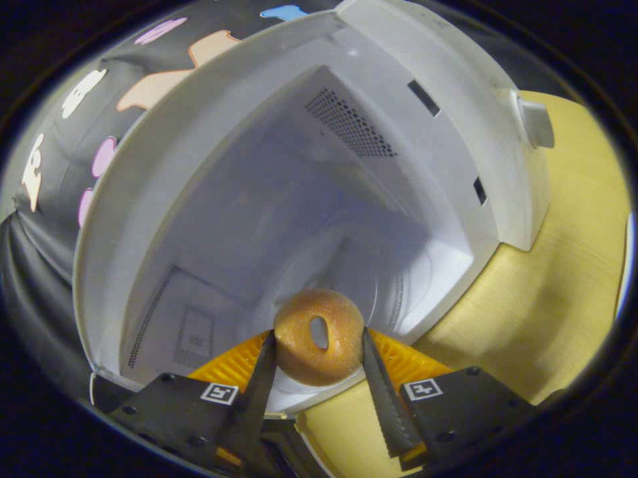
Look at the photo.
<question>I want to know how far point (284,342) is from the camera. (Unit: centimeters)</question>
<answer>11.6 cm, roughly.</answer>
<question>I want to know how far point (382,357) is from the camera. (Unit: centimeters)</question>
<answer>9.5 cm, roughly.</answer>
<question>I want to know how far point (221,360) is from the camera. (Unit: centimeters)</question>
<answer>8.6 cm, roughly.</answer>
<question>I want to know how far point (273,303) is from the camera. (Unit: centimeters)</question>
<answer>28.8 cm, roughly.</answer>
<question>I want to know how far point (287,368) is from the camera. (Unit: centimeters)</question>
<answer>10.9 cm, roughly.</answer>
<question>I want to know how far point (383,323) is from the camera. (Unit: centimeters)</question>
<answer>16.7 cm, roughly.</answer>
